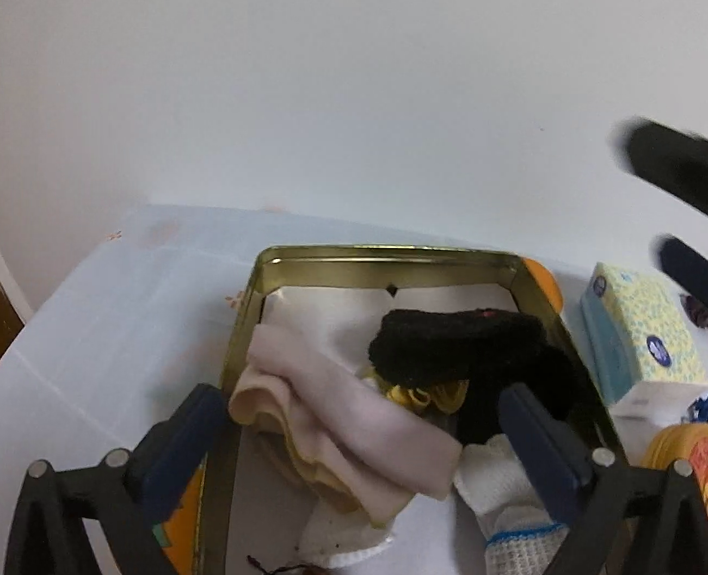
**Question:** Could you tell me how far apart the spot at (182, 417) and the spot at (639, 359) really are?
**Answer:** about 24.7 centimeters

**Question:** what is distance of the spot at (639, 359) to the camera
**Answer:** about 15.5 centimeters

**Question:** Depth to the spot at (430, 371), please.
**Answer:** about 13.6 centimeters

**Question:** i need the depth for the spot at (424, 174)
**Answer:** about 29.5 centimeters

